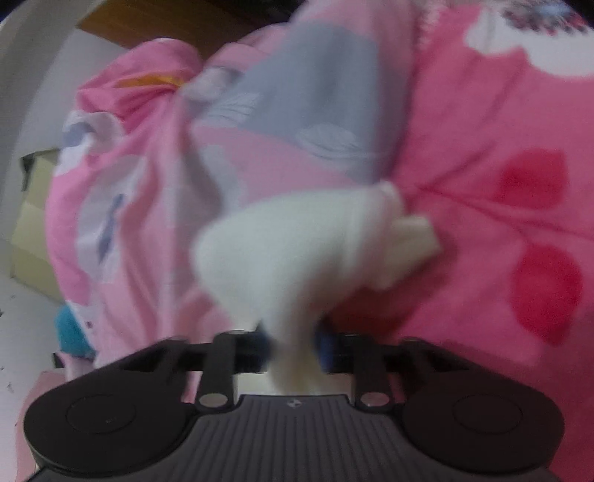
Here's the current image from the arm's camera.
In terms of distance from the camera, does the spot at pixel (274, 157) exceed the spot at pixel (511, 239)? Yes
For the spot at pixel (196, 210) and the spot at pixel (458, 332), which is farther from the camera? spot at pixel (196, 210)
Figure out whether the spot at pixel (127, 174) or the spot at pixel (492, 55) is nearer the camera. spot at pixel (492, 55)
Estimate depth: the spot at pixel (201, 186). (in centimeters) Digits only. 24.0
